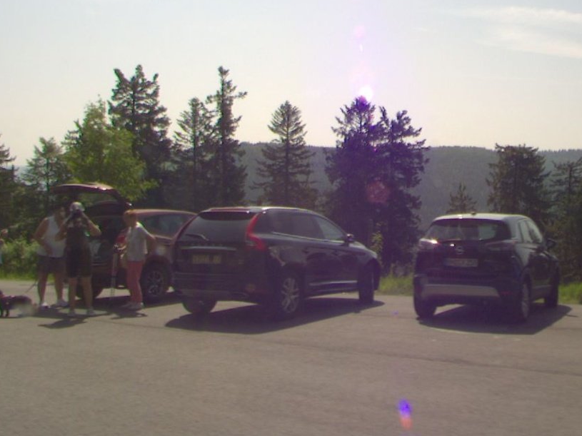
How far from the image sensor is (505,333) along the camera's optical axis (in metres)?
9.14

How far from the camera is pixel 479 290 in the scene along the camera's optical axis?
9776 millimetres

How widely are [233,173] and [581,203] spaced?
37231 millimetres

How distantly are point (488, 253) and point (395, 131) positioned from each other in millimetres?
64119

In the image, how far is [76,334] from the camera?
31.1 ft

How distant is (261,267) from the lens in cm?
1011

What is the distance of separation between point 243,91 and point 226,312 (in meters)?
68.7

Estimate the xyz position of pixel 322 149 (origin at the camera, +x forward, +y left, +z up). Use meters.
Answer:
(77.54, -3.57, 7.28)

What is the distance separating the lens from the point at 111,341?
883 cm

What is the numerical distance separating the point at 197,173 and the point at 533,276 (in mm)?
69881

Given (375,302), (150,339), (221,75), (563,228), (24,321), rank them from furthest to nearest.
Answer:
(221,75) → (563,228) → (375,302) → (24,321) → (150,339)

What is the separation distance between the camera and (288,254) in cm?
1040

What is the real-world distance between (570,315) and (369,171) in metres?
61.8

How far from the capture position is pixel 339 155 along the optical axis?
7813 centimetres

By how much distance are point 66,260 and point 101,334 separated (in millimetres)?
2112

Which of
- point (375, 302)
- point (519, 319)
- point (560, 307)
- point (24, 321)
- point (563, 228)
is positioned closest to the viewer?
point (519, 319)

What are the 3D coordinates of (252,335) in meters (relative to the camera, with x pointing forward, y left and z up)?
(9.12, 0.47, -1.44)

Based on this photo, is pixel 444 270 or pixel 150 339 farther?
pixel 444 270

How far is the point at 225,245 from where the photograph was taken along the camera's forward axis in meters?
10.2

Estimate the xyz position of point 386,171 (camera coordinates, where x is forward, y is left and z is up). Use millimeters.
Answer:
(70080, -9700, 4497)

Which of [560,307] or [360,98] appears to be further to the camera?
[360,98]

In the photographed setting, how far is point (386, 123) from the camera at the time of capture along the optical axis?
7343 centimetres

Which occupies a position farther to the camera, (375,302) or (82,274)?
(375,302)
